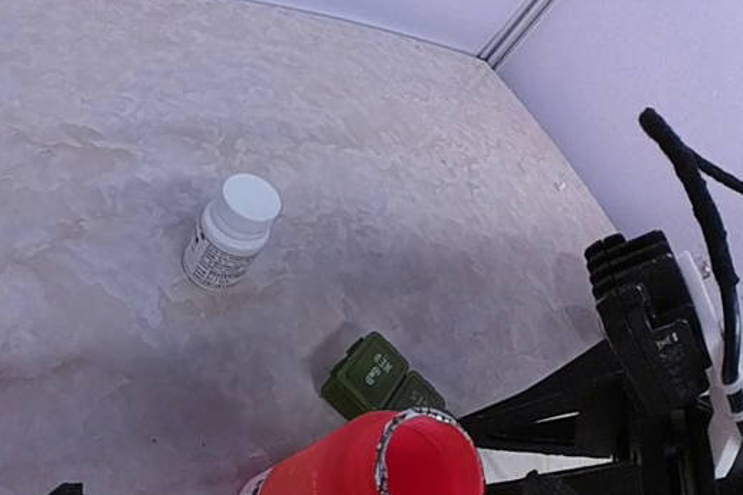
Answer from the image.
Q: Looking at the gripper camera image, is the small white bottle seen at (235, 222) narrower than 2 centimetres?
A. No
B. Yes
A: A
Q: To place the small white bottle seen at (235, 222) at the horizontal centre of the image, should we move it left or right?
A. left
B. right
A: B
